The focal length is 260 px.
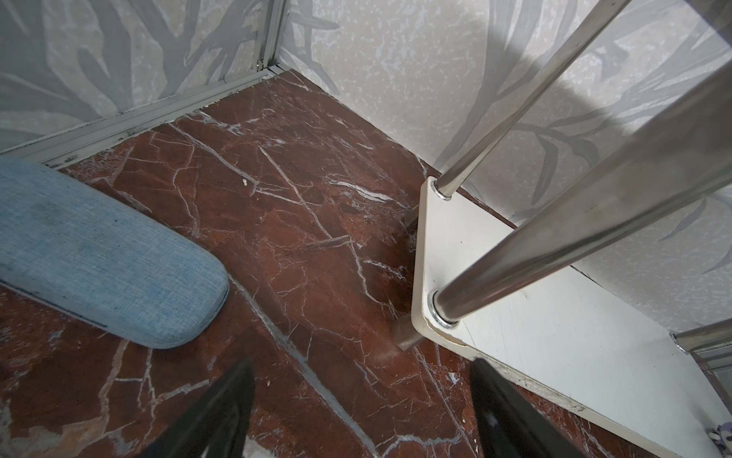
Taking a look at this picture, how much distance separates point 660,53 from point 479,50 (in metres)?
0.247

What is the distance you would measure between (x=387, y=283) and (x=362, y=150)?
22.7 cm

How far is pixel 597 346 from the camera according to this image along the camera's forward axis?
0.942 ft

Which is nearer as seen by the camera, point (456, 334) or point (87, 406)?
point (87, 406)

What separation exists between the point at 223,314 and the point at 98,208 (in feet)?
0.323

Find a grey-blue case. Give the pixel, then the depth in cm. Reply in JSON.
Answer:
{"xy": [99, 258], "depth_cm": 14.5}

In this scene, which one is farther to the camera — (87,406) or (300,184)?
(300,184)

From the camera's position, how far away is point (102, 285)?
140 mm

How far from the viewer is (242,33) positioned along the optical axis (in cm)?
43.1

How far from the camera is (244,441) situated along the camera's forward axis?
8.7 centimetres

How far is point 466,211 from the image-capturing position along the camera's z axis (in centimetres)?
32.3

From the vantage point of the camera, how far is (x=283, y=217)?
0.882 ft

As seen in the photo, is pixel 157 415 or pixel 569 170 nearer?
pixel 157 415

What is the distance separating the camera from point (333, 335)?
0.221 m

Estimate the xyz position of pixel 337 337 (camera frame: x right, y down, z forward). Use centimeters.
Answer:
(-2.3, 8.9, 22.2)

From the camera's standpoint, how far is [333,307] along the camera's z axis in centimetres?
23.6

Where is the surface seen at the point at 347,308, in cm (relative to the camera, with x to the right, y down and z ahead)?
(-1.6, 7.1, 24.3)

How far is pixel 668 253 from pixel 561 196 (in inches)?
26.05
